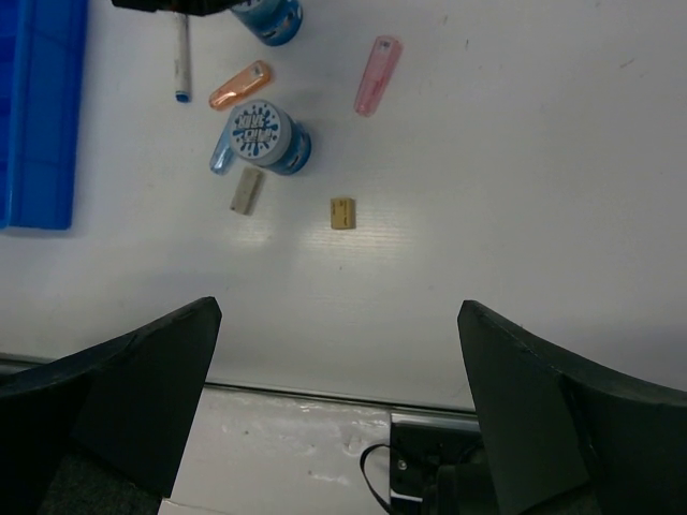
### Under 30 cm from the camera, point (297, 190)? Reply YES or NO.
NO

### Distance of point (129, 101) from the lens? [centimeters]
56 cm, roughly.

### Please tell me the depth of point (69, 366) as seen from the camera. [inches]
Somewhere near 3 in.

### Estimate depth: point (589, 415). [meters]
It's roughly 0.07 m from the lens.

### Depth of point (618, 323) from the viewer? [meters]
Point (618, 323) sits about 0.38 m away.

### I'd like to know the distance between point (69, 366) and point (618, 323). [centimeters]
I get 42 cm.

